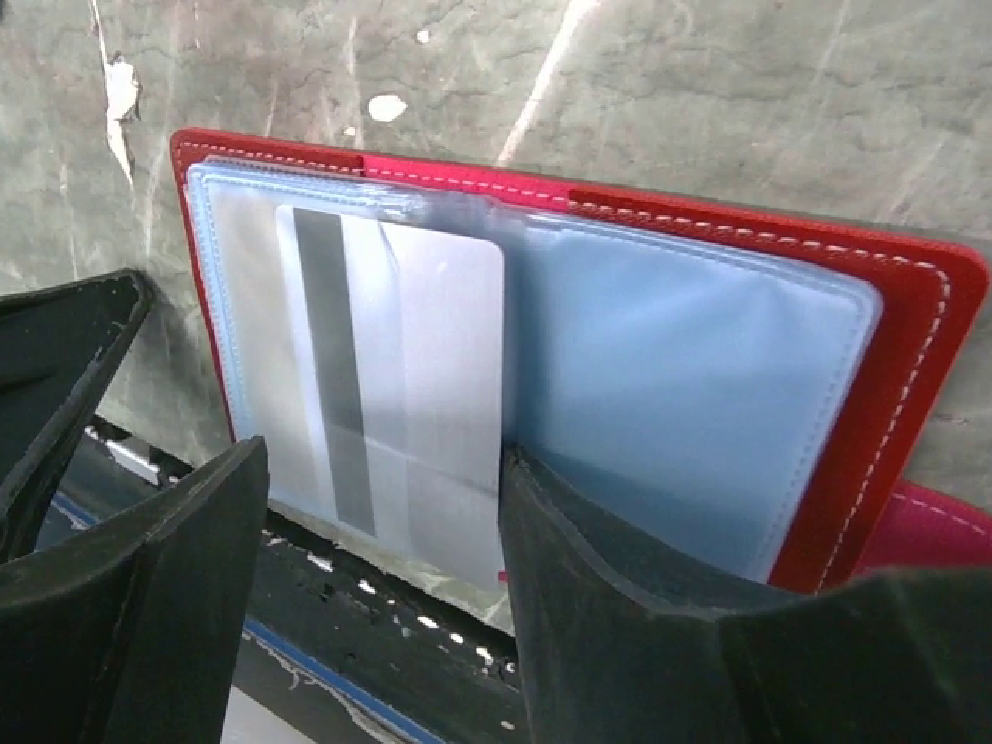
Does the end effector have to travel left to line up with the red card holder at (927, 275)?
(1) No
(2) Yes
(1)

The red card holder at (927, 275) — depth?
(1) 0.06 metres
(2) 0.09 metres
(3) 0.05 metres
(2)

